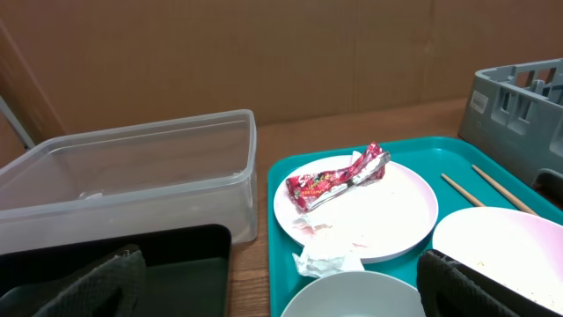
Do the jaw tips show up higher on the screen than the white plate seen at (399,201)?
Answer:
no
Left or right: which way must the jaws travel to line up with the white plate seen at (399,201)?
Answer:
right
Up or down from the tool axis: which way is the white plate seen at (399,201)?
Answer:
down
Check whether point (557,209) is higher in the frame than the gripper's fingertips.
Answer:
yes
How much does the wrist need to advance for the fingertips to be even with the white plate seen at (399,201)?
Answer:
21.6cm
